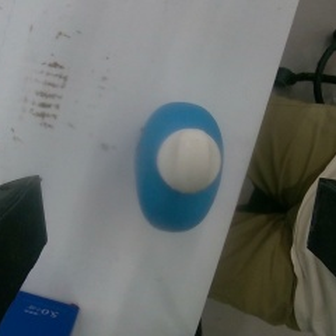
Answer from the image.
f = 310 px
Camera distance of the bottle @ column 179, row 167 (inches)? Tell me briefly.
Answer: 6 inches.
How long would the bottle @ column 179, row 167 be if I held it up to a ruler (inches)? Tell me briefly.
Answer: That's around 3 inches.
